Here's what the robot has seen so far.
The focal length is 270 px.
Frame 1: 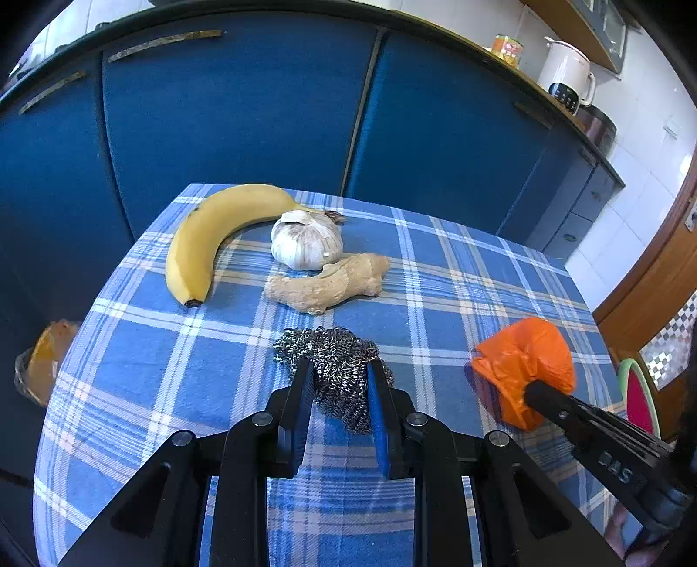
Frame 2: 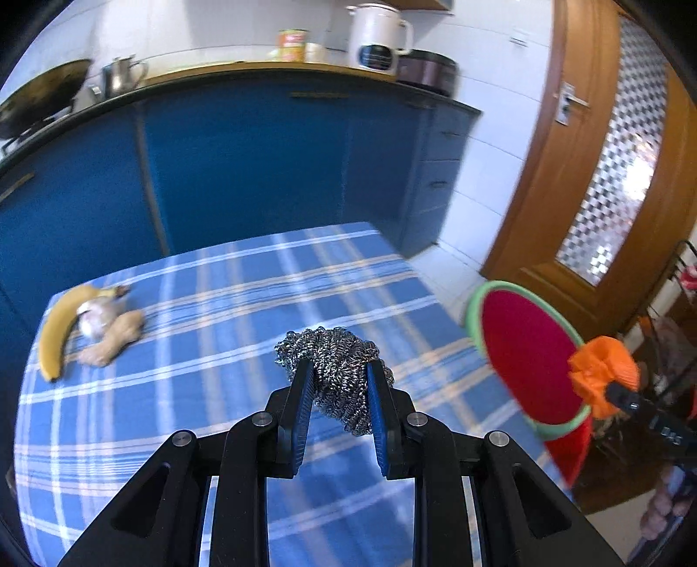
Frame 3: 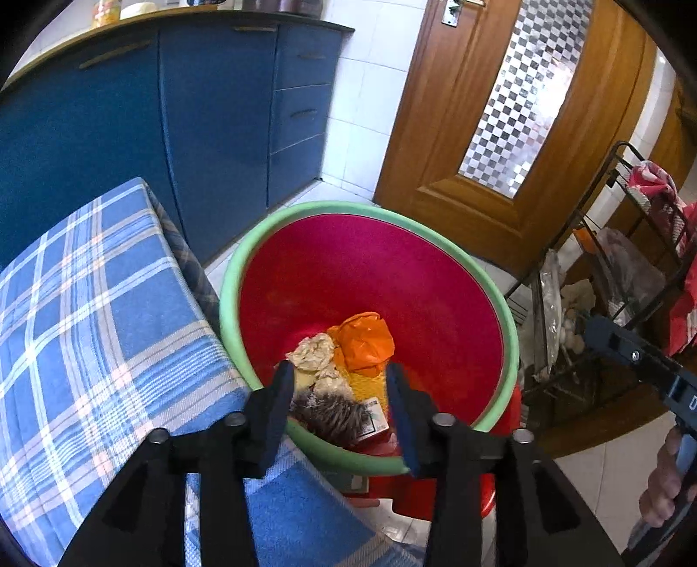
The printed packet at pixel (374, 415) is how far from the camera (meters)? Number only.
0.346
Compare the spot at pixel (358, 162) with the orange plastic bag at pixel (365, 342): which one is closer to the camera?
orange plastic bag at pixel (365, 342)
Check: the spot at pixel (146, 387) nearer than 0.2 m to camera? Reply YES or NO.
YES
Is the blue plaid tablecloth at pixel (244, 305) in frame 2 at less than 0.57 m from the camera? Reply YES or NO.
YES
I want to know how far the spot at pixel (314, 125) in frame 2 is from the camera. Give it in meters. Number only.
0.501
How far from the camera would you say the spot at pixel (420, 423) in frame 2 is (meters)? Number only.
0.076
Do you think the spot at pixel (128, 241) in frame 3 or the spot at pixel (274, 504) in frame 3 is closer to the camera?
spot at pixel (274, 504) in frame 3
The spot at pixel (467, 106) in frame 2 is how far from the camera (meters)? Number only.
0.797
